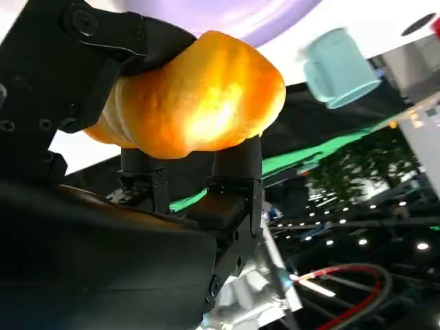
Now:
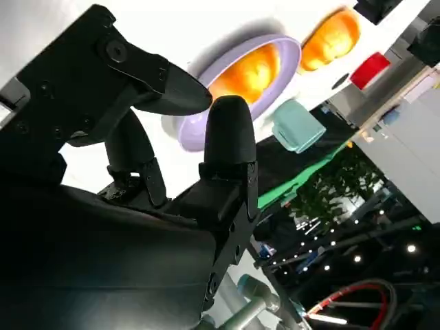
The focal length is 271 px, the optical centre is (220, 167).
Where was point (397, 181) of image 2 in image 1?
[432, 175]
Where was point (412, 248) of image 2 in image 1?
[423, 246]
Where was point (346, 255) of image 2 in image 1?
[352, 235]
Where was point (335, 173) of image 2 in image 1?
[366, 153]
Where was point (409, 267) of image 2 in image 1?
[412, 263]
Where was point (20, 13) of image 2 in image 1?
out of view
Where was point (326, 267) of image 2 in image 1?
[329, 242]
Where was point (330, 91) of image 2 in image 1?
[399, 39]
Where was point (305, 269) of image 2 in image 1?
[308, 238]
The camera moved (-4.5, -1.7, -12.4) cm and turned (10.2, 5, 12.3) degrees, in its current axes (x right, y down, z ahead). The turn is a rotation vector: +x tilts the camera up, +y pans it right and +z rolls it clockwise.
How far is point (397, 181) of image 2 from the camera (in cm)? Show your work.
Match in image 1: (432, 175)
Lens distortion: small
With the camera's turn undone = (432, 175) rotated by (-10.2, -5, -12.3) degrees = (400, 181)
Disparity in x = 400 - 397 = 3 px, too small to triangulate
Depth ≈ 255.8 cm
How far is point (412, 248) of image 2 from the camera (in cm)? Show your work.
Match in image 1: (423, 246)
Lens distortion: small
With the camera's turn undone = (423, 246) rotated by (-10.2, -5, -12.3) degrees = (415, 251)
Disparity in x = 415 - 412 = 3 px, too small to triangulate
Depth ≈ 377.7 cm
